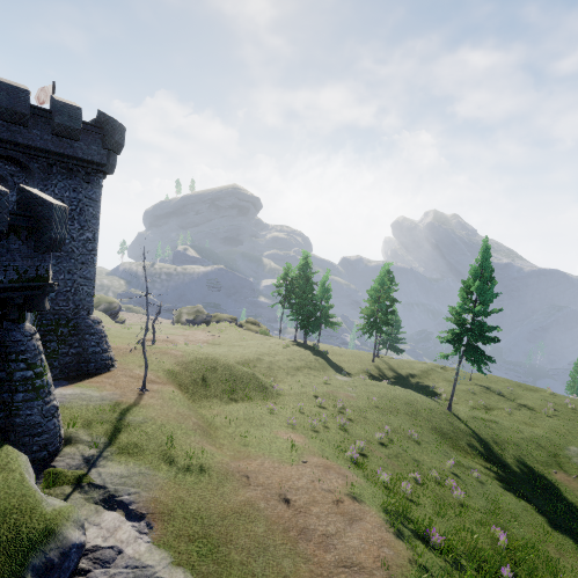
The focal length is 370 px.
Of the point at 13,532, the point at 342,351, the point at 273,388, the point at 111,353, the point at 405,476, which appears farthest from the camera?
the point at 342,351

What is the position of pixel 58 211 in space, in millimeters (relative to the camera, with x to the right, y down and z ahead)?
(-8658, -2880, 13673)

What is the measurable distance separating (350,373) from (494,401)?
51.0ft

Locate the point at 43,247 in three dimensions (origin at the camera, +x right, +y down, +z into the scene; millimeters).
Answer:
(-8989, -1495, 13307)

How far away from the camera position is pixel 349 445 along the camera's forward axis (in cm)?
1989

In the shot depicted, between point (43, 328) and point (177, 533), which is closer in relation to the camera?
point (177, 533)

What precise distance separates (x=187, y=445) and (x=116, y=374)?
8703mm

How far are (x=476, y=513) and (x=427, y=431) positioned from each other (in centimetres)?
981

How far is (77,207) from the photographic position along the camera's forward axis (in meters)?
22.2

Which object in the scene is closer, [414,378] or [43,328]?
[43,328]

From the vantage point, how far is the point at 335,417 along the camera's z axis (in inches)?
990

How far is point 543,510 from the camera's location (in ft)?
73.1

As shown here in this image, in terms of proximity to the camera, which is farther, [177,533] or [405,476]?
[405,476]

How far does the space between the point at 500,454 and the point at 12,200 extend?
39896 millimetres

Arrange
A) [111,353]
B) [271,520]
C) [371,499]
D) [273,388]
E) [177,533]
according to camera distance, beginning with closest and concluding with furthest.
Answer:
[177,533]
[271,520]
[371,499]
[111,353]
[273,388]

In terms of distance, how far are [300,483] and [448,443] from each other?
17.2 m

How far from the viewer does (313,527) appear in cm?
1293

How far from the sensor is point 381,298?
50645mm

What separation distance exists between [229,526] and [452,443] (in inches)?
842

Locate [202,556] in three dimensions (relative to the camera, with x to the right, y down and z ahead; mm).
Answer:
(-2707, 8321, 11390)

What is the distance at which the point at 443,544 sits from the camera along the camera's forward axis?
13.7 metres

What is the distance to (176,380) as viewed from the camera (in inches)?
978

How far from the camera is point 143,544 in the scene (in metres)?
11.4
